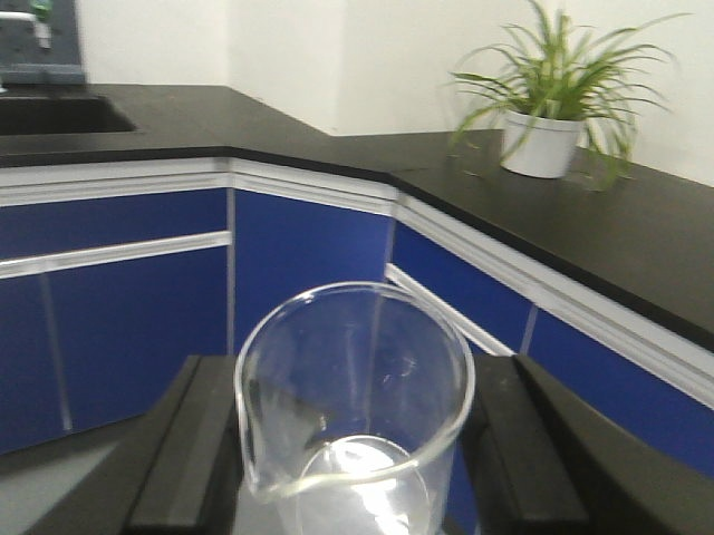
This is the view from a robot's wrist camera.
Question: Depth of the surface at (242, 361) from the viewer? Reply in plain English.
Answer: From the viewpoint of this photo, the surface at (242, 361) is 11 centimetres away.

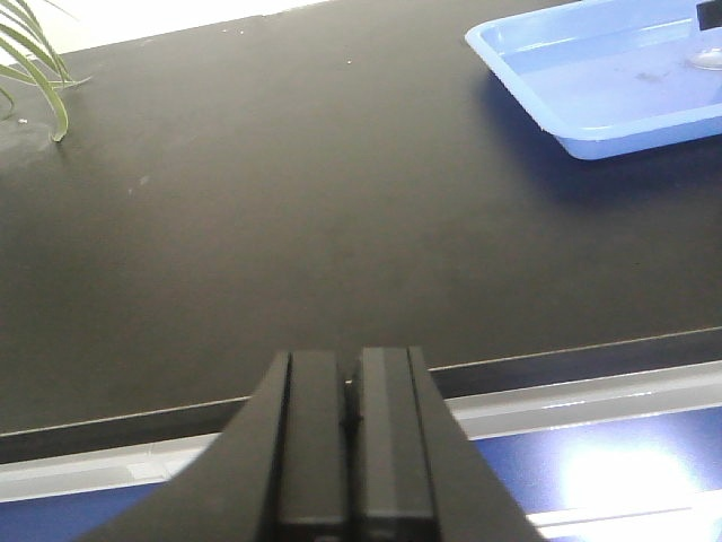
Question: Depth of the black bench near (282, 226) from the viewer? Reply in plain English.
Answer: From the viewpoint of this photo, the black bench near (282, 226) is 38 centimetres away.

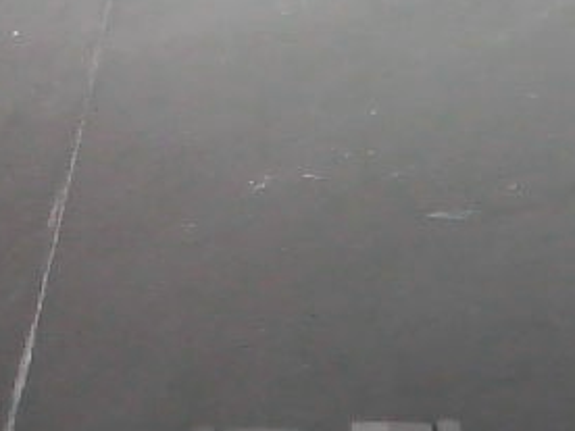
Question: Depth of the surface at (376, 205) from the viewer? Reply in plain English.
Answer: From the viewpoint of this photo, the surface at (376, 205) is 37 centimetres away.

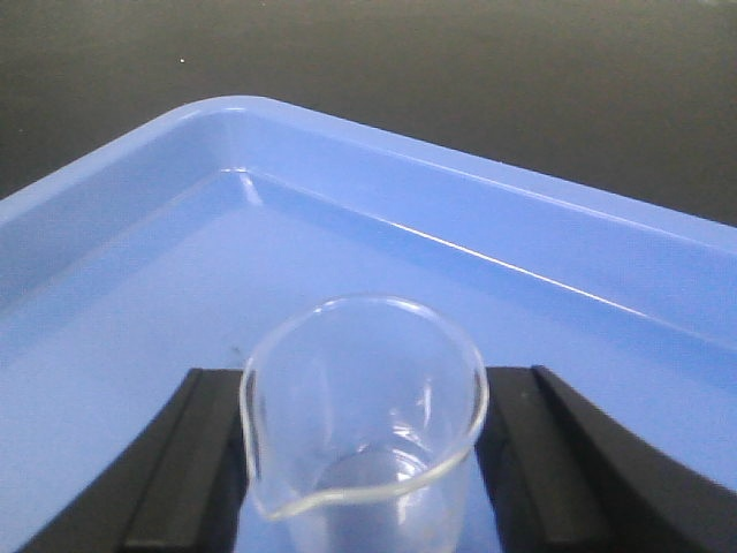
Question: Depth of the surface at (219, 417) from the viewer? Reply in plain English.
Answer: From the viewpoint of this photo, the surface at (219, 417) is 10 centimetres away.

